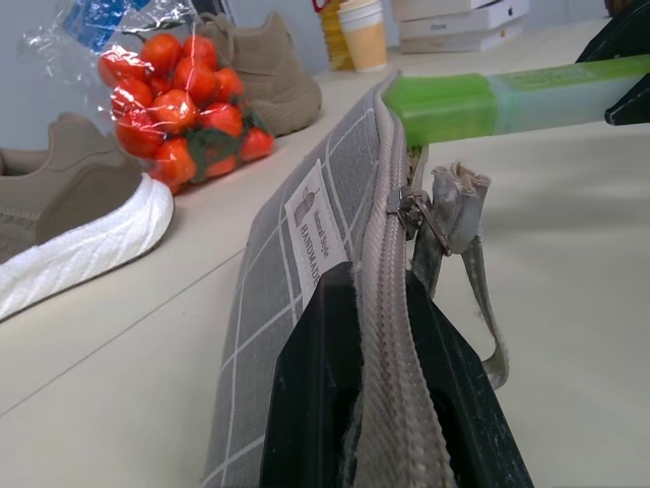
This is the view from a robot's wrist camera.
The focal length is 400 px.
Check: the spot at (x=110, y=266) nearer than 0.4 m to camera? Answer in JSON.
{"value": true}

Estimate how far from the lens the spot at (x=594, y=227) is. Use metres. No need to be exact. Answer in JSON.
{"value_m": 0.19}

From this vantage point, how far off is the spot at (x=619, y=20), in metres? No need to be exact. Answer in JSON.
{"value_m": 0.15}

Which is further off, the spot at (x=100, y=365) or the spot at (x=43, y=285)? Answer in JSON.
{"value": "spot at (x=43, y=285)"}

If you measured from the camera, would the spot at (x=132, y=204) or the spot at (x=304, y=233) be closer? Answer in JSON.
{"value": "spot at (x=304, y=233)"}

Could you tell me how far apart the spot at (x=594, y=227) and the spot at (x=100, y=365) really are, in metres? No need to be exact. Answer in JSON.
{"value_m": 0.26}

